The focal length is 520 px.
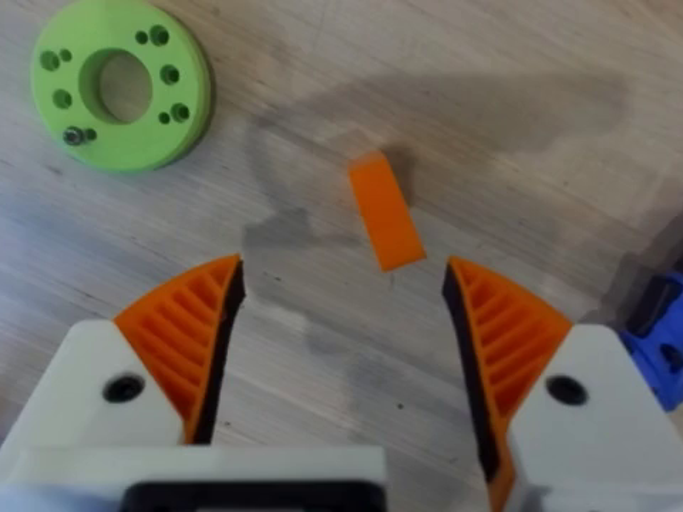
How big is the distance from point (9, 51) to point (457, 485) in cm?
37.7

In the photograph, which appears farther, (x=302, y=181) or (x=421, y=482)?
(x=421, y=482)

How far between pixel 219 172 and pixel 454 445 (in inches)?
9.05

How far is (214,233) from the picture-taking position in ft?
0.993

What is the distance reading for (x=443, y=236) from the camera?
1.001ft

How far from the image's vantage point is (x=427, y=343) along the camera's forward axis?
324 mm

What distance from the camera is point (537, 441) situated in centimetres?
14.2

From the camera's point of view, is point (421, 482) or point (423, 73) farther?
point (421, 482)

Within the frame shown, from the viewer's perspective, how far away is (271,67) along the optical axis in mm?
277

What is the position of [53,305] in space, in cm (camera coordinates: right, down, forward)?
(-17.5, 3.0, 31.3)

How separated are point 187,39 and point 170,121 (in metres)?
0.042

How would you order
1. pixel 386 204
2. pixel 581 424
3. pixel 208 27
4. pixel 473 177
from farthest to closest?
1. pixel 473 177
2. pixel 208 27
3. pixel 386 204
4. pixel 581 424

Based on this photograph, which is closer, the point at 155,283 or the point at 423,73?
the point at 423,73

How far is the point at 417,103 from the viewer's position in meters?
0.284

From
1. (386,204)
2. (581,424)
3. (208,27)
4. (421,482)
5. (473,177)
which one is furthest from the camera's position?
(421,482)

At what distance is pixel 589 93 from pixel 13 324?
363 mm

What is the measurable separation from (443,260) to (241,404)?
0.515ft

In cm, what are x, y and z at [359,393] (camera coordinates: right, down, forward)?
(1.1, 8.8, 33.3)

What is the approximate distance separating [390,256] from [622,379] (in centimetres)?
9.3

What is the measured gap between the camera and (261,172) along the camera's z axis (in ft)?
0.961

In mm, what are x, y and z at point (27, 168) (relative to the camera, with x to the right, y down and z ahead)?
(-178, -50, 290)

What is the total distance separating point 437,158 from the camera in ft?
0.960

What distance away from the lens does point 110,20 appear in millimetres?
252
